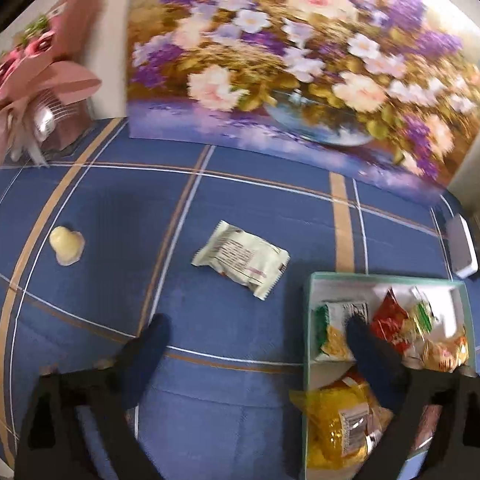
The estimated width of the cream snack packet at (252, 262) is 5.2 cm.
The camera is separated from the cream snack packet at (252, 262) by 22.6 cm.
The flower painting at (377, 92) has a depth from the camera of 22.4 cm.
